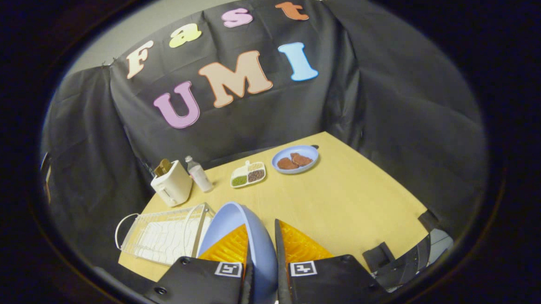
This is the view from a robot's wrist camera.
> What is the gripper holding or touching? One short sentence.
The gripper appears to be holding the rim of a blue bowl or plate.
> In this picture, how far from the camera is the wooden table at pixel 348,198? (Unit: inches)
15.7
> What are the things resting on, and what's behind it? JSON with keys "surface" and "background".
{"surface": "light wooden table", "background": "black cloth with colorful letters"}
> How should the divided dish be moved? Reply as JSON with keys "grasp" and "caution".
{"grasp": "hold it by the rim", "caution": "keep it level so the contents don't spill"}
